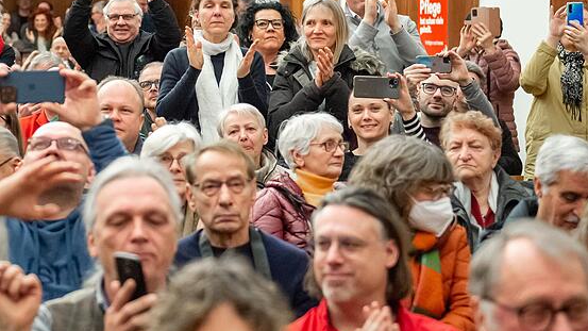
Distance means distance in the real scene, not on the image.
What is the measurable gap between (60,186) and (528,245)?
9.05 feet

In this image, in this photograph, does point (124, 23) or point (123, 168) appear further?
point (124, 23)

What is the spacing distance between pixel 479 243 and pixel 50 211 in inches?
141

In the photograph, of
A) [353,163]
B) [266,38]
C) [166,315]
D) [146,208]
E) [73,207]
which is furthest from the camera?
[266,38]

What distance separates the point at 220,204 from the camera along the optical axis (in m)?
8.04

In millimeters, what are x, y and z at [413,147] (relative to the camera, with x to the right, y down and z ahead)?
(401, -61, 8376)

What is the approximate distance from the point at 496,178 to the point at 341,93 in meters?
2.12

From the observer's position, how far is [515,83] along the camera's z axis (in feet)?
52.8

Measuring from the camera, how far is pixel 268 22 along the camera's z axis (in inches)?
563

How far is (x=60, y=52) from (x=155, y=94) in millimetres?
6327

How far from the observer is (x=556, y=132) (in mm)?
14471

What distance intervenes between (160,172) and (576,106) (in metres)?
8.12

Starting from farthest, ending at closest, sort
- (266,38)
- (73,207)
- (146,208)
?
1. (266,38)
2. (73,207)
3. (146,208)

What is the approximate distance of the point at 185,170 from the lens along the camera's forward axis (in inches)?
336

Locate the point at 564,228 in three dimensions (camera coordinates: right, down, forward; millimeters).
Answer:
(929, 216, 8566)

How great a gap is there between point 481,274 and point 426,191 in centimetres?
273

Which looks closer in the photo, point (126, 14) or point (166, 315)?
point (166, 315)

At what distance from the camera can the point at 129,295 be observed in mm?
5497

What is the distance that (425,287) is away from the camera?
8274mm

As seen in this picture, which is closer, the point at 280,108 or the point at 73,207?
the point at 73,207

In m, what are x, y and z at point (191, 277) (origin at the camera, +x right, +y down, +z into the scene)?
(-0.20, 0.22, 4.98)

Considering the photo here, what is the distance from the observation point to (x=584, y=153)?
880 centimetres

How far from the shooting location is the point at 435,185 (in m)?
8.32
